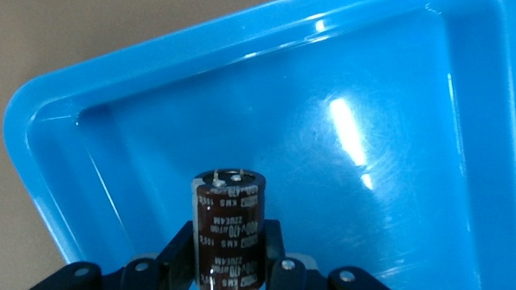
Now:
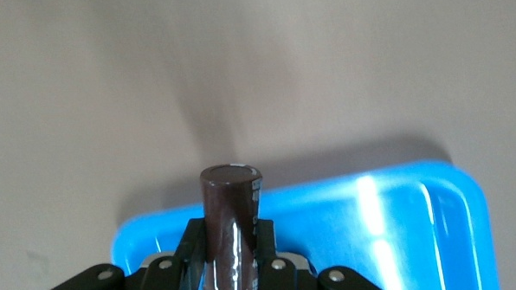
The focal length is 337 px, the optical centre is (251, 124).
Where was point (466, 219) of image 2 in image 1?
[501, 33]
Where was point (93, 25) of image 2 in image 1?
out of view
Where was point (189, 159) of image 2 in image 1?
[105, 0]
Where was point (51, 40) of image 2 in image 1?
out of view
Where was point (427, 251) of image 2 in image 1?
[439, 106]
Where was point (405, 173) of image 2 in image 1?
out of view
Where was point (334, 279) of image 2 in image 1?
on the gripper
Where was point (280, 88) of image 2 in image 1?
out of view
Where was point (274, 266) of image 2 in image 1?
on the gripper
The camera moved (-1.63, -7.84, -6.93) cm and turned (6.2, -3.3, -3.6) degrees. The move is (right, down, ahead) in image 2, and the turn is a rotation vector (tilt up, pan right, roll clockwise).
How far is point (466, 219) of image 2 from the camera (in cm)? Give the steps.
Same point in image 1: (501, 33)
Lens distortion: small
With the camera's turn undone = (501, 33) rotated by (-6.2, 3.3, 3.6) degrees = (531, 85)
Shift in y = 85 − 219 = -134 px
Pixels from centre = 85 − 124 = -39 px
Depth = (focal length × move down − pixels from centre × move ahead) ÷ shift = (337 × (-7.84) − (-39) × (-6.93)) ÷ (-134) = (-2642.08 − 270.27) ÷ (-134) = -2912.35 ÷ (-134) = 21.7 cm
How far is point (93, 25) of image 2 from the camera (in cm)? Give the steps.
Same point in image 1: out of view, so can't triangulate
Estimated depth ≈ 24.9 cm
